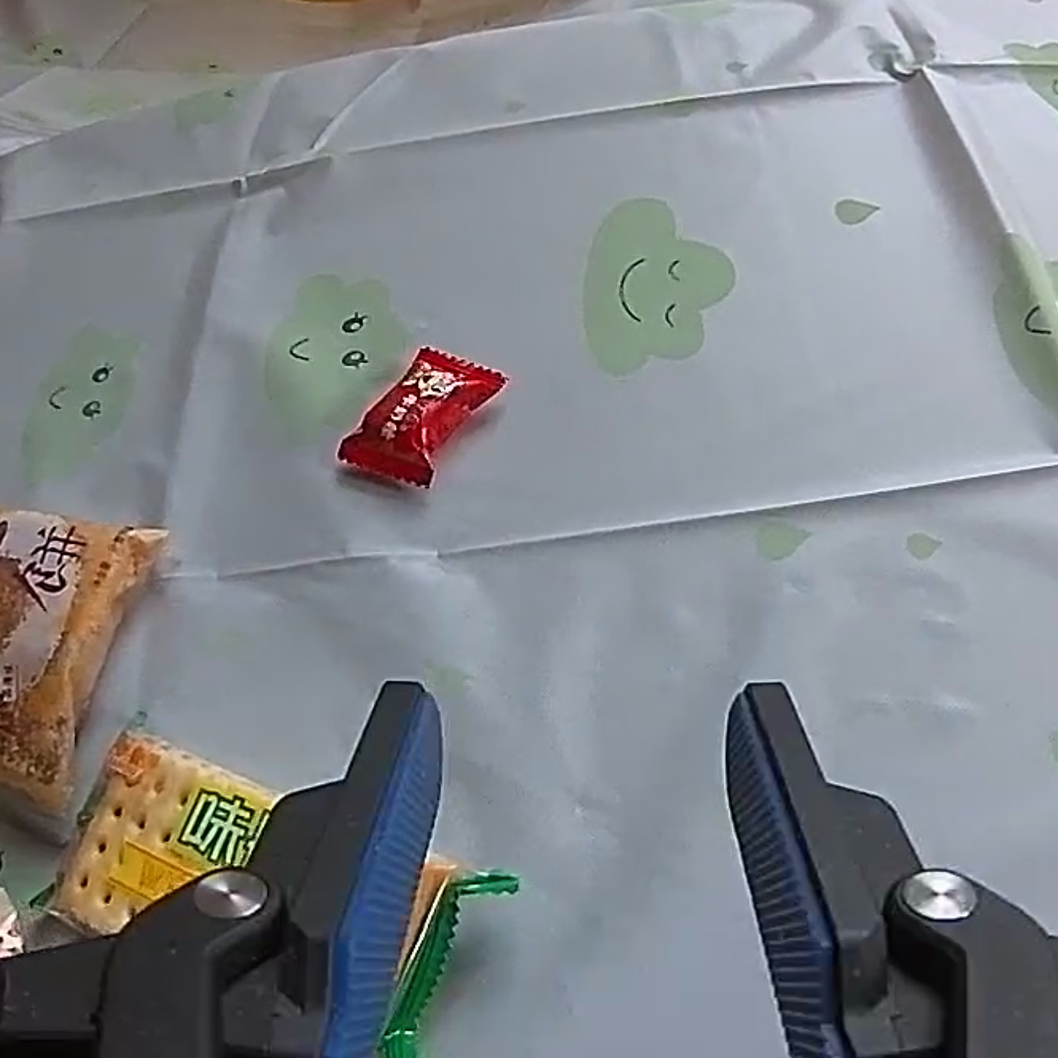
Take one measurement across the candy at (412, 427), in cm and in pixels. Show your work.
True size ≈ 4.3 cm
Opposite edges: (371, 481), (465, 360)
Apparent size = √((465 - 371)² + (481 - 360)²) = 153 px
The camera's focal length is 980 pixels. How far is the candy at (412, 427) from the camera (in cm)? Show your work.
Distance from the camera = focal length × true size / apparent size = 980 × 4.3 / 153 = 27.5 cm
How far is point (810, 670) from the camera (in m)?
0.212
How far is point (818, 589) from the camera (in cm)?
22.4
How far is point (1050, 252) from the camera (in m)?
0.271
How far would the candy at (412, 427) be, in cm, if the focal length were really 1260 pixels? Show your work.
Distance from the camera = focal length × true size / apparent size = 1260 × 4.3 / 153 = 35.4 cm
